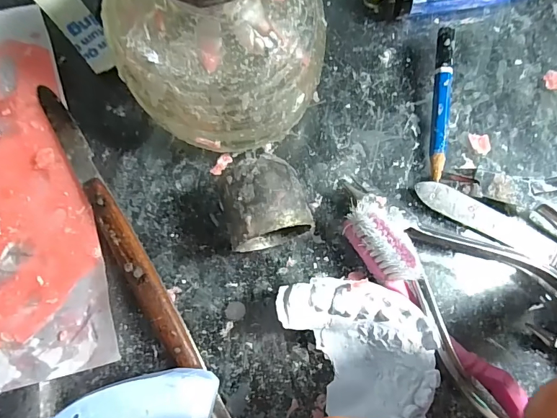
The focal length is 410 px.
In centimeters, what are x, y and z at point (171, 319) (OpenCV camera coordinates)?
(-4.1, 4.4, 15.9)

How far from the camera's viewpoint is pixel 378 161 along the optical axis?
0.18 meters

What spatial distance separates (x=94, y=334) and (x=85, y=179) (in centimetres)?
6.0

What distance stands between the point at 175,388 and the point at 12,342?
0.228 ft

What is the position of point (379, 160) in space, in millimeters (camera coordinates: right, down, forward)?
(46, -21, 183)

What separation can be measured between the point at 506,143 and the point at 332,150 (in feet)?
0.27

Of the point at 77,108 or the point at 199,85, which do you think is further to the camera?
the point at 77,108

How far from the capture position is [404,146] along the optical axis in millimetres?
185

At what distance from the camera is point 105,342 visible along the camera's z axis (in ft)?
0.53

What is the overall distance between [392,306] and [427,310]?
0.073 feet

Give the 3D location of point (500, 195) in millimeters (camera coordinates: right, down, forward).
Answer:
(97, -6, 170)

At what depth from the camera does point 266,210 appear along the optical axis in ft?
0.48

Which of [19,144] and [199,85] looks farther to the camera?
[19,144]

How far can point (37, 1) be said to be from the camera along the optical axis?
192 mm

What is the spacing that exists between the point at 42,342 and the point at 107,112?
96 mm

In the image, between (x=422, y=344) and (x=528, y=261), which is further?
(x=528, y=261)

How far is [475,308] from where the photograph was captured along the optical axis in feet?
0.55

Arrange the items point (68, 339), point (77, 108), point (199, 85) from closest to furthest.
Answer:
point (199, 85) → point (68, 339) → point (77, 108)

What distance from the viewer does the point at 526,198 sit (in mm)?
168

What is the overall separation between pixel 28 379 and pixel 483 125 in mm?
218

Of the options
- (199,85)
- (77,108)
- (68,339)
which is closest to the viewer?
(199,85)

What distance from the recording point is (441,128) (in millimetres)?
177

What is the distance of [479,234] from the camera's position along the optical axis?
0.18 m
